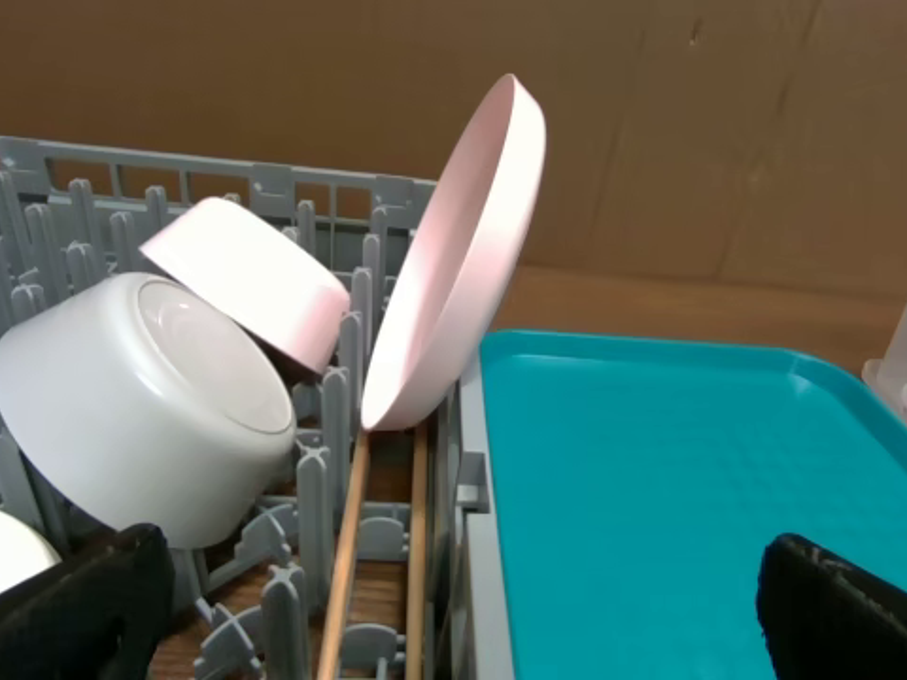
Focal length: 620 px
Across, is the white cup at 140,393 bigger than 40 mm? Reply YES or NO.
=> YES
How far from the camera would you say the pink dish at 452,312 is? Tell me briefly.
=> Relative to the camera, the pink dish at 452,312 sits at a depth of 224 mm.
